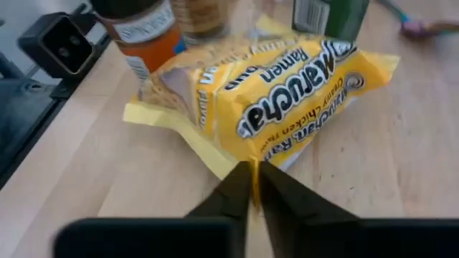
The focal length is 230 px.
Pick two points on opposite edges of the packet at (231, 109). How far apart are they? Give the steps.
Actual size ≈ 14.5 cm
Edge pixels: (137, 122), (366, 91)
Apparent size = √((366 - 137)² + (122 - 91)²) = 231 px
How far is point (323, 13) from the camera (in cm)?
16.0
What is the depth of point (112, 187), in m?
0.163
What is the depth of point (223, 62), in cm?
12.4
